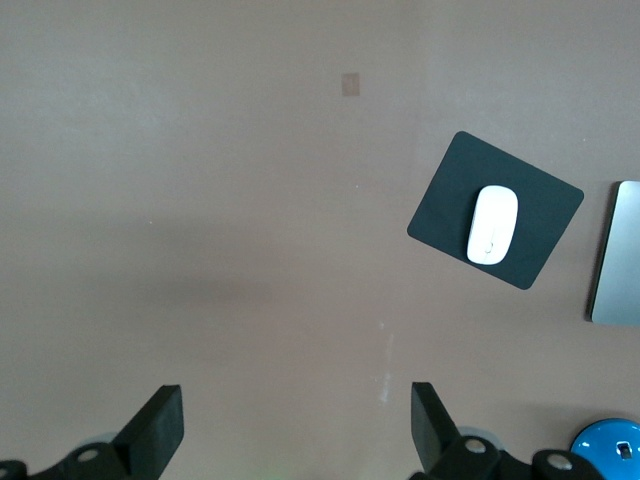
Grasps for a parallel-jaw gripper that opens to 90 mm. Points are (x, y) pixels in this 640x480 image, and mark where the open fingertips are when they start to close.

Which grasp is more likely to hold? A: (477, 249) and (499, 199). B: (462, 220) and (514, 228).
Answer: B

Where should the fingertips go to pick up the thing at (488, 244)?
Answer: [[460, 223], [515, 228]]

